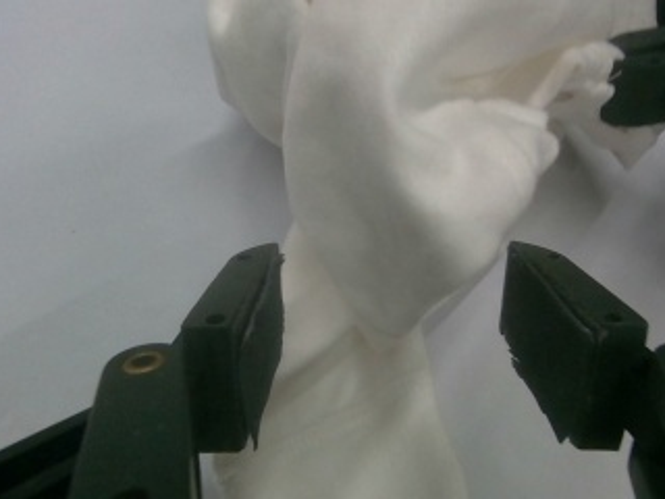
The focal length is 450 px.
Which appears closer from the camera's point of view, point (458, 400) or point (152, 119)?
point (458, 400)

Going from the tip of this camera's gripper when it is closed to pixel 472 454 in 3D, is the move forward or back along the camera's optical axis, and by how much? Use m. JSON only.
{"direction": "forward", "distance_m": 0.024}

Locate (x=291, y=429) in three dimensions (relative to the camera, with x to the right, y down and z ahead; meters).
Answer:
(-0.011, 0.051, 0.129)

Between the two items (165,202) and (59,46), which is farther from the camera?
(59,46)

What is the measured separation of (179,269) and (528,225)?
0.15 metres

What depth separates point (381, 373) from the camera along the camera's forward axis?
0.437 feet

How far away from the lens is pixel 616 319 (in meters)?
0.07

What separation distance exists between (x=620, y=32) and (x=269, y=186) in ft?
0.45

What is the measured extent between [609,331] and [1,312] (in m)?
0.14

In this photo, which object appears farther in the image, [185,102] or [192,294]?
[185,102]

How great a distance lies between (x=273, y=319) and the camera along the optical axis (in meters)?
0.09

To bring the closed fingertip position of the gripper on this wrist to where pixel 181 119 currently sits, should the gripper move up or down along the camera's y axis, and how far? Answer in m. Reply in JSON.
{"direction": "up", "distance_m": 0.058}

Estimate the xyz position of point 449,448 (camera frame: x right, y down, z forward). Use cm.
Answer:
(3.6, 6.1, 13.6)

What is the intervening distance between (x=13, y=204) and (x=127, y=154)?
1.52 inches

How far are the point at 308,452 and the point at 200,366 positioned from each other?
71mm

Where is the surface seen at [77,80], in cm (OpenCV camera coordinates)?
(-9.7, -6.5, 17.5)

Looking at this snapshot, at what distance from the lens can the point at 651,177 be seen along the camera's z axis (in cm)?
25.7

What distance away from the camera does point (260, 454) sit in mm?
124

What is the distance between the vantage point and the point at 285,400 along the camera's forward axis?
0.12 meters

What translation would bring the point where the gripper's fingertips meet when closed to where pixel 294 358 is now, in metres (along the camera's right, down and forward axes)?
(-0.024, 0.023, 0.011)

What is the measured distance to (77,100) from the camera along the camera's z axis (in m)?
0.17

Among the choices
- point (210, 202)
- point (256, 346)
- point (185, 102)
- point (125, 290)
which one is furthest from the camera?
point (185, 102)

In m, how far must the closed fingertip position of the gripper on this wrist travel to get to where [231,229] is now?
0.07

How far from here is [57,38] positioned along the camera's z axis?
182mm

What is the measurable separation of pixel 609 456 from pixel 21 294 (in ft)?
0.63

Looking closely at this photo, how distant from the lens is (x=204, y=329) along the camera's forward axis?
69 millimetres

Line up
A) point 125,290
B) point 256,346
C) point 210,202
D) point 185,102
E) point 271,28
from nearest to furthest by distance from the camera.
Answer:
point 256,346
point 271,28
point 125,290
point 210,202
point 185,102
